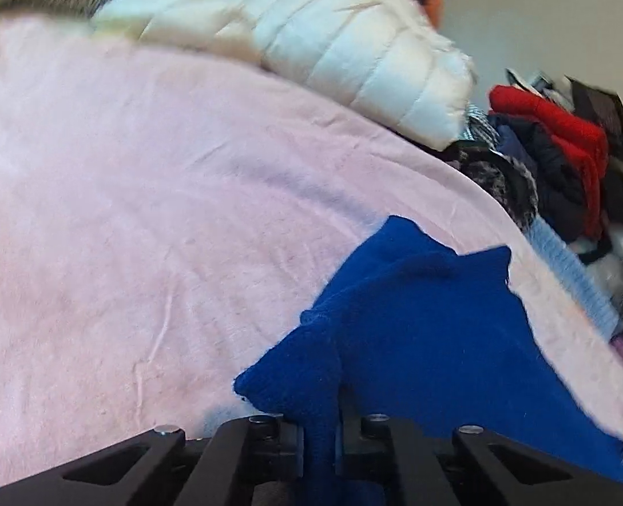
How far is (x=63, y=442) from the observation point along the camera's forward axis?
0.306ft

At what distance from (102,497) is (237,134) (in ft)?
0.79

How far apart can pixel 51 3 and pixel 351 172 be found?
44.4 cm

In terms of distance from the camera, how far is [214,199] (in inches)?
8.33

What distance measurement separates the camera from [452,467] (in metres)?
0.08

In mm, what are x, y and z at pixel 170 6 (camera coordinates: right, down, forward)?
(-148, -266, 386)

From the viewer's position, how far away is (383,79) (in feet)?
1.52

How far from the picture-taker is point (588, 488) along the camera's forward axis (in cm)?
5.6

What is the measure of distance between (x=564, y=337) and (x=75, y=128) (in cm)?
46.3

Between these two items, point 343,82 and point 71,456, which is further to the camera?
point 343,82

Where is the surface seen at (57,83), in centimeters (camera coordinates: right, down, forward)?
(-16.5, -11.5, 23.1)

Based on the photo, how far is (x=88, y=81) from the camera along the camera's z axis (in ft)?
0.80

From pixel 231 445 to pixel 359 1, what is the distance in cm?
55.3

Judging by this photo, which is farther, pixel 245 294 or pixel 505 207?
pixel 505 207

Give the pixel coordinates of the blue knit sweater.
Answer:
[437, 327]

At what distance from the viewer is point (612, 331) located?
2.157 feet

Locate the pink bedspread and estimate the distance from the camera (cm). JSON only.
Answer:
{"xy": [65, 212], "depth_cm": 14.8}

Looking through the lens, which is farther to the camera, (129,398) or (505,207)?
(505,207)

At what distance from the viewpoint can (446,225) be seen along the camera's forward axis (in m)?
0.39
